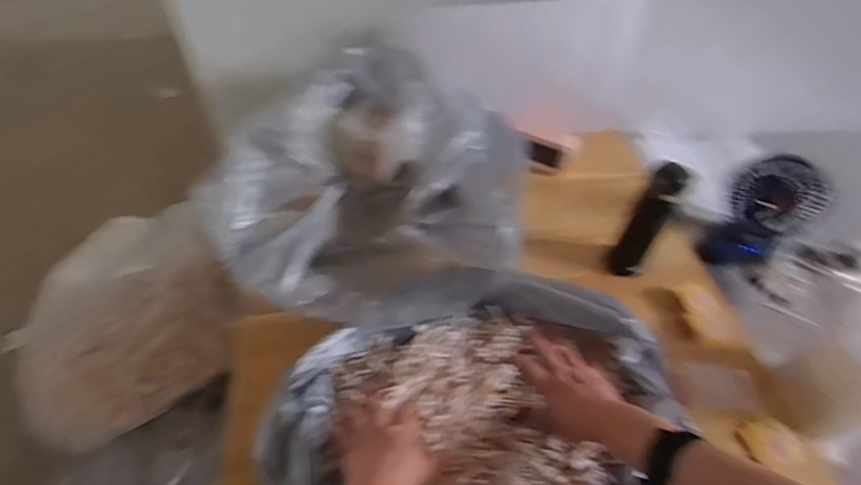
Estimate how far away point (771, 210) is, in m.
0.825
